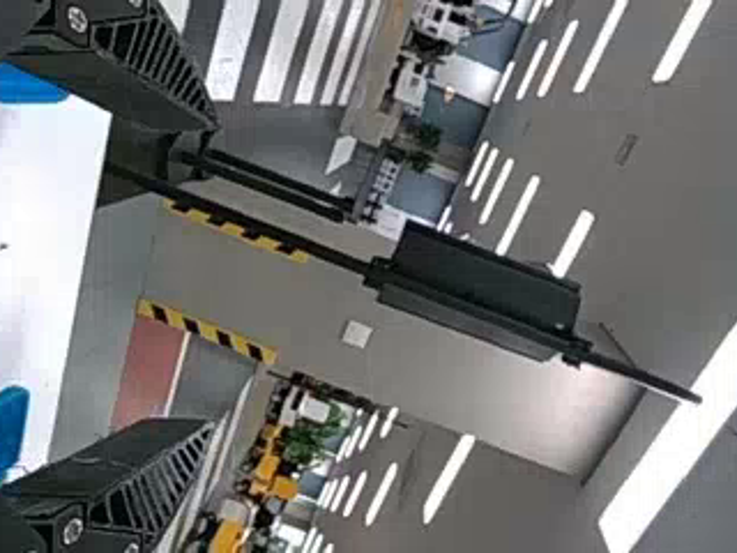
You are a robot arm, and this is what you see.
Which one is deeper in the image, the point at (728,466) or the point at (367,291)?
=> The point at (367,291)
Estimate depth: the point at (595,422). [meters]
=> About 2.64 m
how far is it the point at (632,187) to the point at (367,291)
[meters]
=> About 2.37 m
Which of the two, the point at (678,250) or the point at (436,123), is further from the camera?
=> The point at (436,123)
